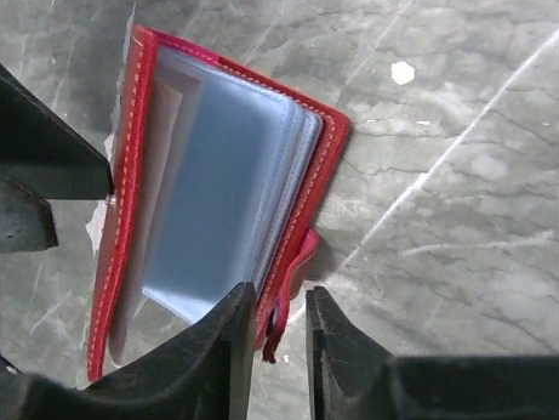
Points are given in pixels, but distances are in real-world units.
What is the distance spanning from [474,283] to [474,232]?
0.054ft

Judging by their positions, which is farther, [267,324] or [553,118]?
[267,324]

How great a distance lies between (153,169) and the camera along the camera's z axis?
0.616 feet

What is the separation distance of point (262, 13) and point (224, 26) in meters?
0.016

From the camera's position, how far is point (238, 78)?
17.2 centimetres

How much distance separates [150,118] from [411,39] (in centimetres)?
9.8

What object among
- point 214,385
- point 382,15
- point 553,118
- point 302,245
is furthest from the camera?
point 302,245

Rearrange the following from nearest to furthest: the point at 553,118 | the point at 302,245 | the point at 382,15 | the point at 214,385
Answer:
1. the point at 214,385
2. the point at 553,118
3. the point at 382,15
4. the point at 302,245

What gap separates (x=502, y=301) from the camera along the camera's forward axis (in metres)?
0.144

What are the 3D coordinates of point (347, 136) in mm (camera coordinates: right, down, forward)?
(23, -25, 163)

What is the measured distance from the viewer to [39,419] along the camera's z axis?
0.111 feet

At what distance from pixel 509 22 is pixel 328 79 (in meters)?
0.057

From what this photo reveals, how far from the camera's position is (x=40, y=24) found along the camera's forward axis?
230 millimetres

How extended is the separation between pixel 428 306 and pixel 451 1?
95 millimetres

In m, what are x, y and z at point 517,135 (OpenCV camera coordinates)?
(0.069, -0.022, 0.137)

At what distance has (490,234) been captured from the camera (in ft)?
0.471

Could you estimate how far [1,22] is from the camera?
24.3 cm

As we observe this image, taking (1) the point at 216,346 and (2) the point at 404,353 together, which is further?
(2) the point at 404,353

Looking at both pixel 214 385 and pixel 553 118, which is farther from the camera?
pixel 553 118

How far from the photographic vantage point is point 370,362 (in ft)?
0.268

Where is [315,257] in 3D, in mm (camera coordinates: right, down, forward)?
(13, 18, 175)

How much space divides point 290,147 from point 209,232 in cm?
4.7

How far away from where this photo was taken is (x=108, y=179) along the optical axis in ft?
0.543
